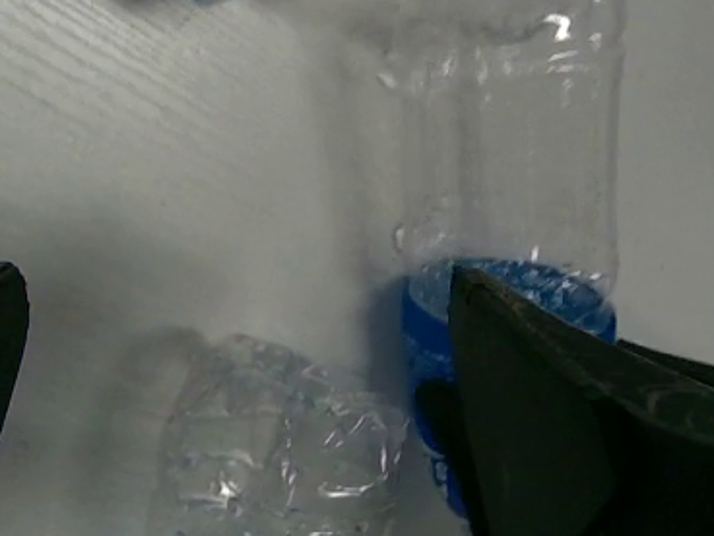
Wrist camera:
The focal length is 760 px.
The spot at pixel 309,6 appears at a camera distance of 23 cm.
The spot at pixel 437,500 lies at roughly 31 cm from the camera.
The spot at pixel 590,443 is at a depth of 9 cm.
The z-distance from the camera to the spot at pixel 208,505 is 23 cm.
